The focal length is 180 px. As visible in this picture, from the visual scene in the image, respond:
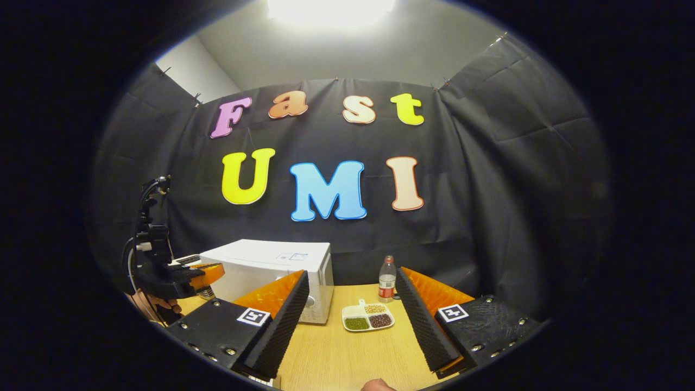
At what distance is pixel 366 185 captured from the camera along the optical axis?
802mm

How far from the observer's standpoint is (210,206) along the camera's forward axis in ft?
2.369

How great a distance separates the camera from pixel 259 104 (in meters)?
0.813

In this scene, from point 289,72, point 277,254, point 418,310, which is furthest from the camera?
point 289,72

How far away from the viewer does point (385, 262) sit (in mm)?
556

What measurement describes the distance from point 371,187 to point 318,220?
297 mm

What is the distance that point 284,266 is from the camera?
405mm

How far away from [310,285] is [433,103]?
1247 mm

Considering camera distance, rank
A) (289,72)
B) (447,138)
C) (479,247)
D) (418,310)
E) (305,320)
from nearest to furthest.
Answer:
(418,310) < (305,320) < (479,247) < (447,138) < (289,72)

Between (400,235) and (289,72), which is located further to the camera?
(289,72)

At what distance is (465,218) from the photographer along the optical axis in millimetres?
737

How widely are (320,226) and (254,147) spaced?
57.6cm

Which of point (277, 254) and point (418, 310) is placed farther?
point (277, 254)

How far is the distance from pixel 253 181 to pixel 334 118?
21.91 inches

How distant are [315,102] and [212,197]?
32.70 inches

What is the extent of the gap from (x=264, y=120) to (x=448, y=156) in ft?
3.392

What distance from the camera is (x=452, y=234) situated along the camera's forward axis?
2.461 ft

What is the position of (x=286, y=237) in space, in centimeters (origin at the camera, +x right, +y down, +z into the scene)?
(-28.8, 20.1, 74.9)

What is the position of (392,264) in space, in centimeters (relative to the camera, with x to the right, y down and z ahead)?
(15.0, 25.6, 55.2)

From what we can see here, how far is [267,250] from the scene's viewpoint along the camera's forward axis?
0.549 m

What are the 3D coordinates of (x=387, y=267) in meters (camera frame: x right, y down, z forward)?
(0.134, 0.267, 0.543)

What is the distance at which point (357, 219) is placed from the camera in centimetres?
78.2

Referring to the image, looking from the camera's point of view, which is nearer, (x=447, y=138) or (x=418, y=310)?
(x=418, y=310)
